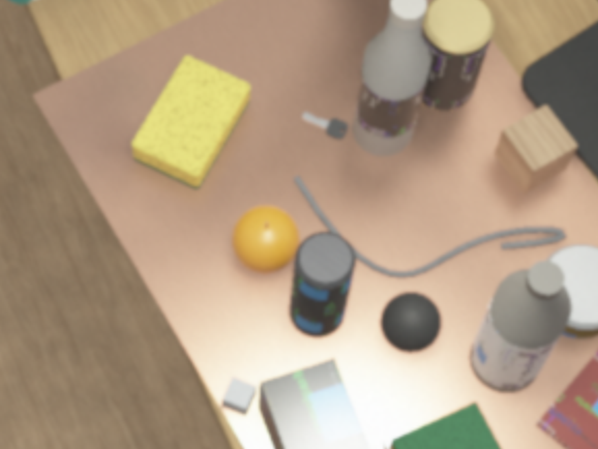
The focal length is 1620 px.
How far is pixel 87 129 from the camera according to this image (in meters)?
1.592

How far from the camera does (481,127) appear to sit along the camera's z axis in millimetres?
1613

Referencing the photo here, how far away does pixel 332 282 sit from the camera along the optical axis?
1.394 metres

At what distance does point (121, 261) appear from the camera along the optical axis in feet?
7.880

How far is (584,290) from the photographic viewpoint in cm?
150.9

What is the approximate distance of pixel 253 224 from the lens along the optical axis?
4.908 feet
